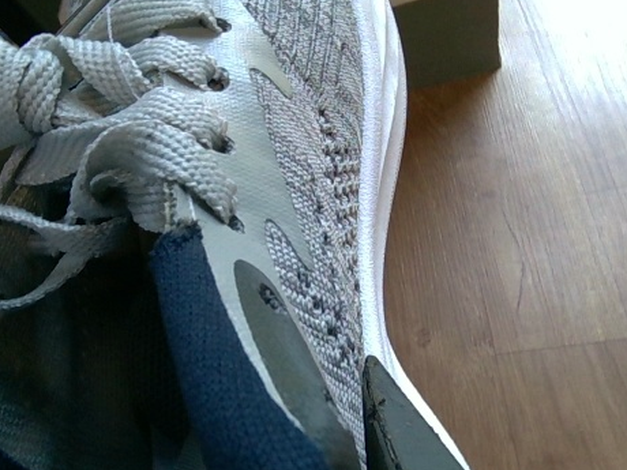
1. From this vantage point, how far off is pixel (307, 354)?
I'd estimate 7 cm.
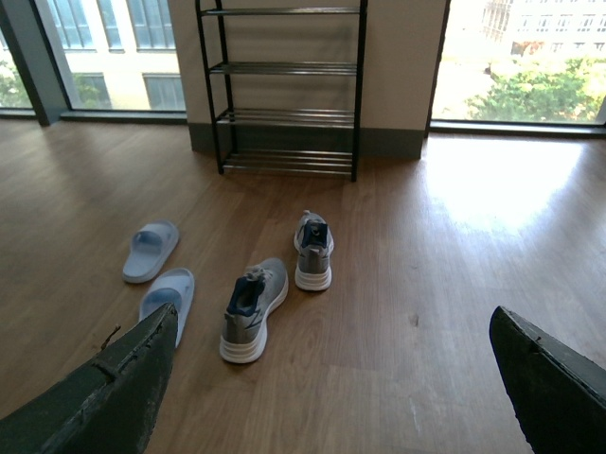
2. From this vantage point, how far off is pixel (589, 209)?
I'd estimate 120 cm.
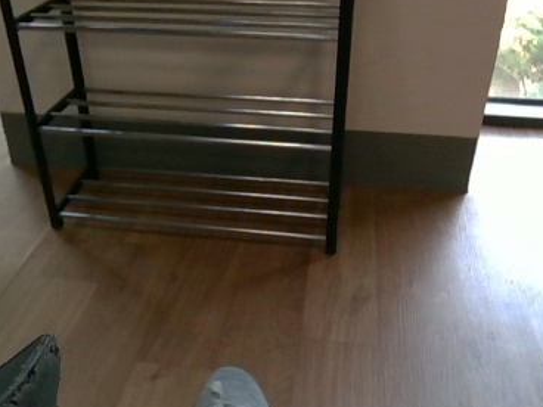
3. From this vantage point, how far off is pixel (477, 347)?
I'd estimate 82 cm.
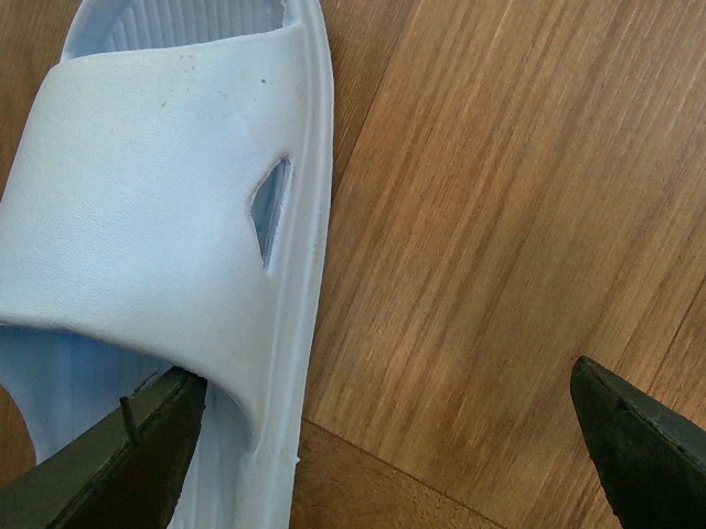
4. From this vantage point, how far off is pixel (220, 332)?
I'd estimate 9 cm.
